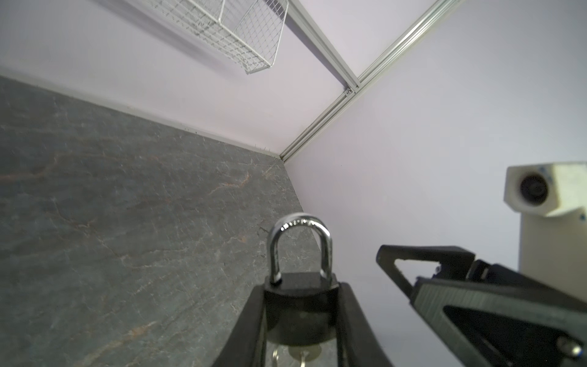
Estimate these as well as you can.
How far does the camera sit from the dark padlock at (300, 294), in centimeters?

That's 8.1 cm.

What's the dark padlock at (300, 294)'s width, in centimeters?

About 3.1 cm across.

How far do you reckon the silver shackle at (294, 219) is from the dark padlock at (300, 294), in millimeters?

About 28 mm apart.

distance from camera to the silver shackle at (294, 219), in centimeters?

That's 8.9 cm.

